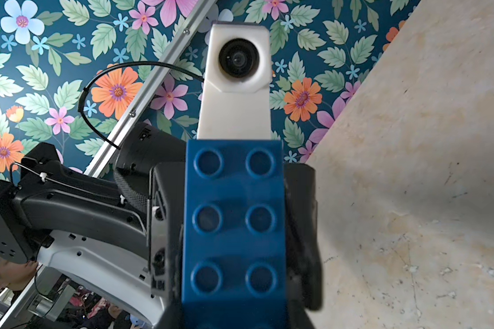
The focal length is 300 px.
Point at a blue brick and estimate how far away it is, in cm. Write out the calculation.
Pixel: (234, 250)
Opposite edges: (183, 253), (284, 253)
Apparent size = 284 − 183 = 101 px
True size ≈ 3.0 cm
Distance = focal length × true size ÷ apparent size = 300 × 3.0 ÷ 101 = 8.9 cm
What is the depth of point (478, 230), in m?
0.29
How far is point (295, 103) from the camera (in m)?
0.74
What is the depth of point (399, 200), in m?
0.39
